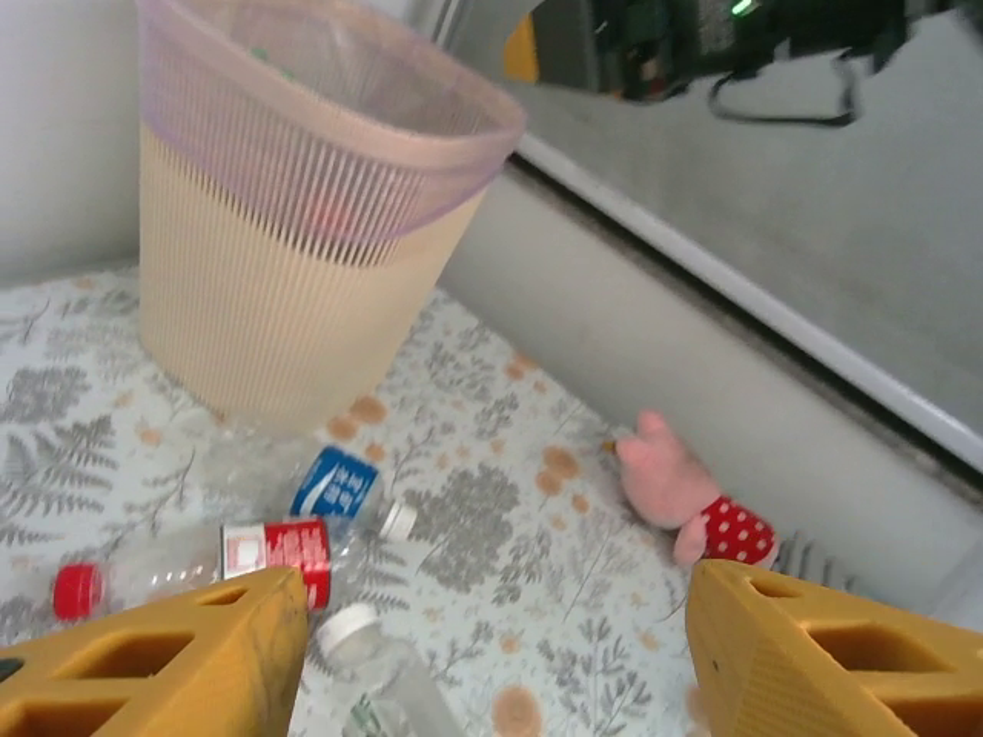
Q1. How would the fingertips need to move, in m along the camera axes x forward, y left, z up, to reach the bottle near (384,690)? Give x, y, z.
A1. 0.317, 0.070, -0.185

